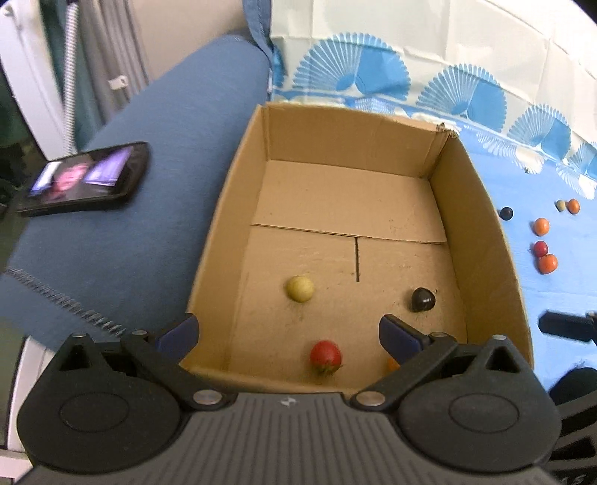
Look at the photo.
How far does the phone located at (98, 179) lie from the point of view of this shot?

19.6 cm

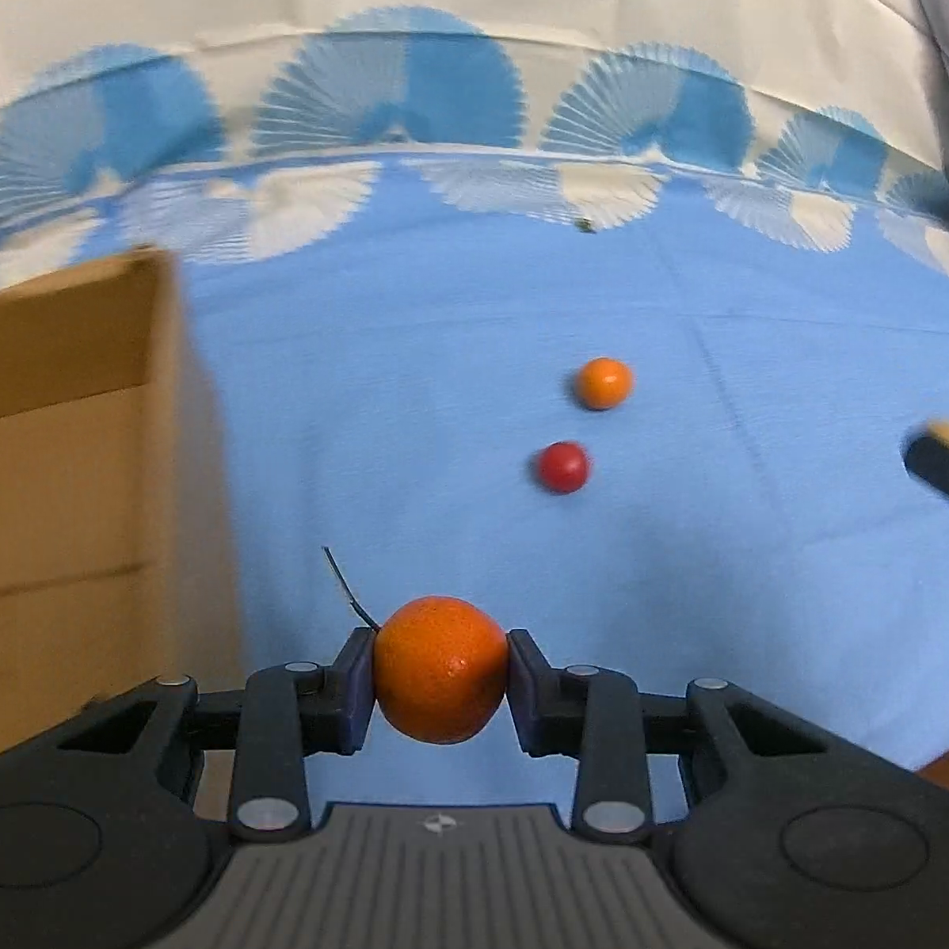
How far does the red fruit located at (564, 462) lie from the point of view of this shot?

34.5 cm

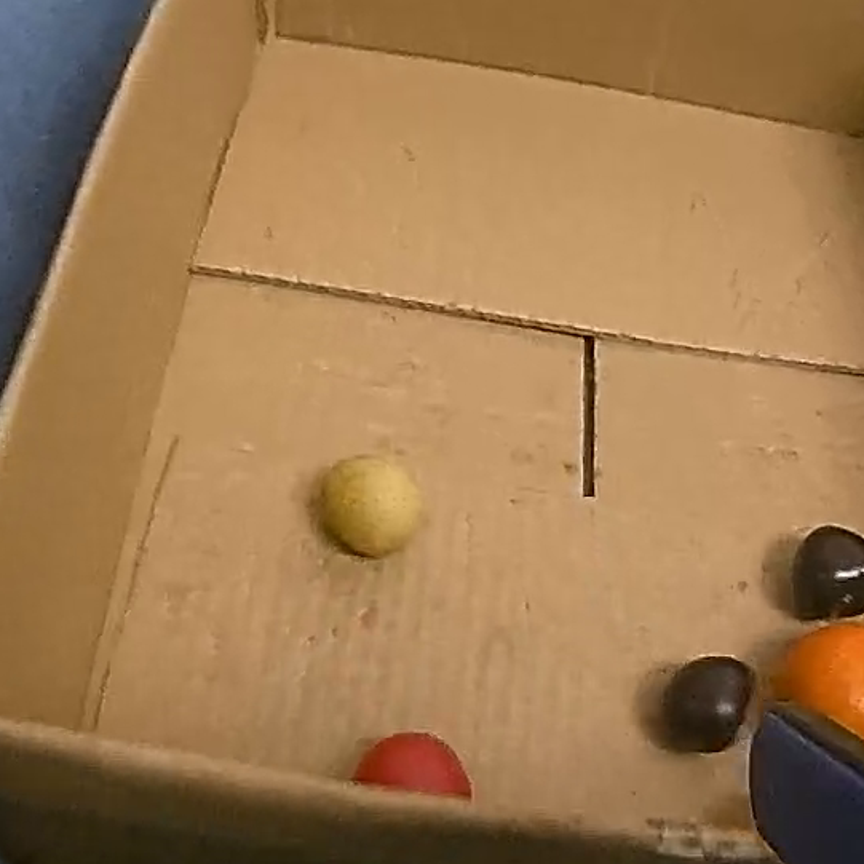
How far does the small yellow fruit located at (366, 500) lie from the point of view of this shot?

32.2 cm

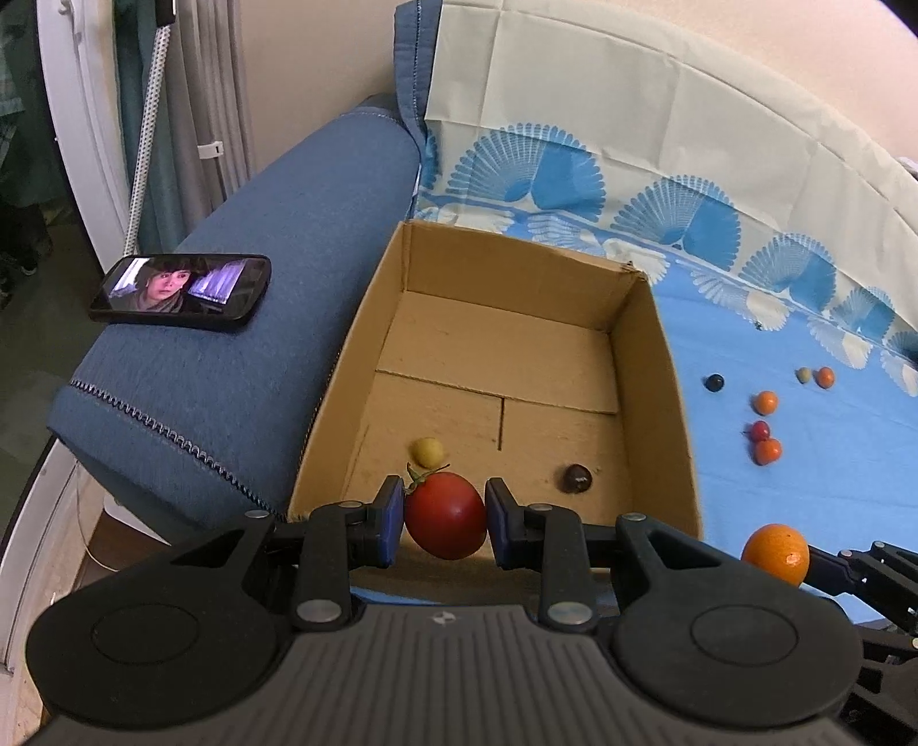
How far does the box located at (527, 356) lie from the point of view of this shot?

47.3 cm

